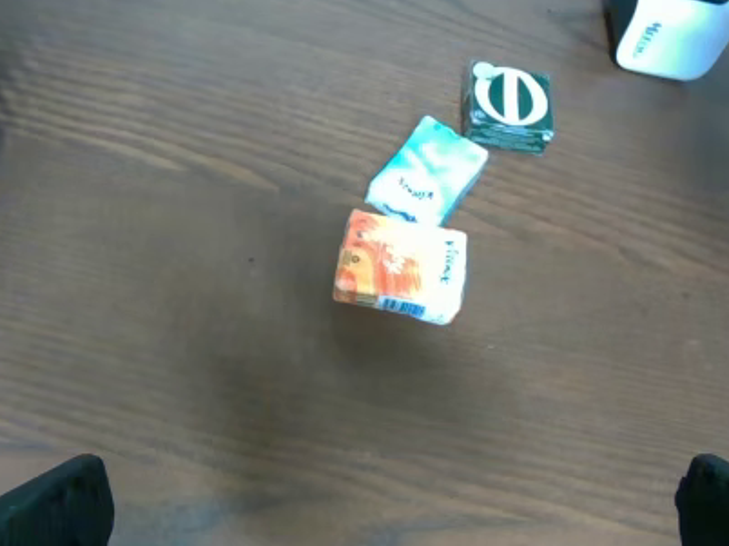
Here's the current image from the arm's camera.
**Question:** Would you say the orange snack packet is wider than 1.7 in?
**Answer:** yes

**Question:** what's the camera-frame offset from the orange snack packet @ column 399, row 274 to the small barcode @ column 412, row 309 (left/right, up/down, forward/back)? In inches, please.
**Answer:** right: 0.3, down: 0.8 and forward: 0.1

